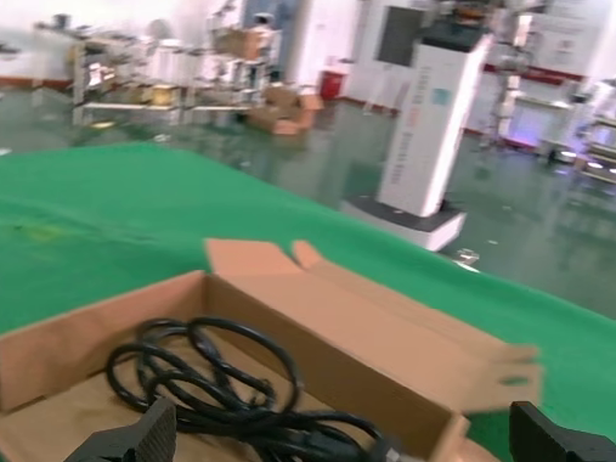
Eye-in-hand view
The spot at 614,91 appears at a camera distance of 512.3 cm.
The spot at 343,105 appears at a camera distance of 650.8 cm.
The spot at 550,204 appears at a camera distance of 411.3 cm.
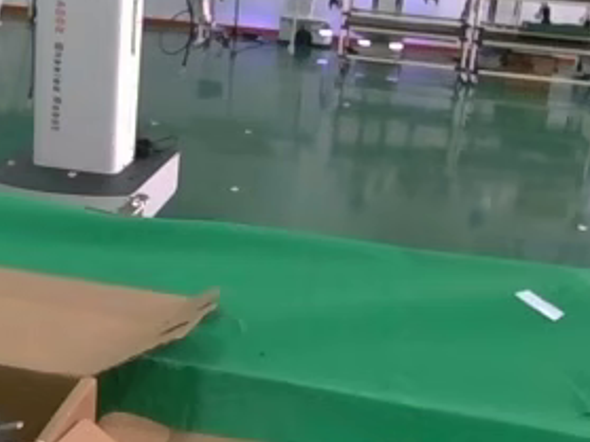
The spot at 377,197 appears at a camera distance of 346.0 cm.
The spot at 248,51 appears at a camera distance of 604.8 cm.
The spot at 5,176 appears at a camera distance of 250.1 cm.
